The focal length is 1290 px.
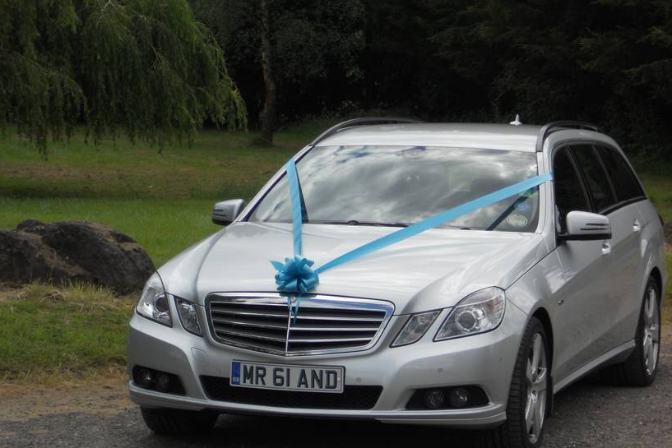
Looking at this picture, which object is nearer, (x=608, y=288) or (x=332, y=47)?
(x=608, y=288)

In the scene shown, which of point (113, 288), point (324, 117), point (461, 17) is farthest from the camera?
point (324, 117)

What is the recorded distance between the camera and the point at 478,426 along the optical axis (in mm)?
6106

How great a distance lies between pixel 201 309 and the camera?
20.6ft

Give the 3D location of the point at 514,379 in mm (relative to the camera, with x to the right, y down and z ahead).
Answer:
(857, 747, 6212)

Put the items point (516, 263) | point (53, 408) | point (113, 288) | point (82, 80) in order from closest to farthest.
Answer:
point (516, 263)
point (53, 408)
point (113, 288)
point (82, 80)

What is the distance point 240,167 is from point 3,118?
15.1 metres

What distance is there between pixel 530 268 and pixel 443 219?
2.36ft

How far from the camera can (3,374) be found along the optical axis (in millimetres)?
8503

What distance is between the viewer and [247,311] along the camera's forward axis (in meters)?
6.20

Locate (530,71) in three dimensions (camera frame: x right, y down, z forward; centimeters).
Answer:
(648, -509, 4302)

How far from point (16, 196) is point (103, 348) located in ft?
54.0

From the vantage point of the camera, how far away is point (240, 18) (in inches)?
1981

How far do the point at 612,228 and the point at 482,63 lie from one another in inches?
1587

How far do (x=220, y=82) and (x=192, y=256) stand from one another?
67.0 feet

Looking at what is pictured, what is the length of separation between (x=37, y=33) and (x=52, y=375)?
16271 mm

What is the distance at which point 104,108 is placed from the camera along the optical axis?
25.2 m

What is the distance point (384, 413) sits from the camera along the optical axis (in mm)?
5980

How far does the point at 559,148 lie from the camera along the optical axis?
8065mm

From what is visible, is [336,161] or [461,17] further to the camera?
[461,17]

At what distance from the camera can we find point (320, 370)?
19.7 feet

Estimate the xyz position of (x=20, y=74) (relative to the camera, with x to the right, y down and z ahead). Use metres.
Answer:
(-5.72, -2.72, 23.49)

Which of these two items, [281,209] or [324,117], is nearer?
[281,209]
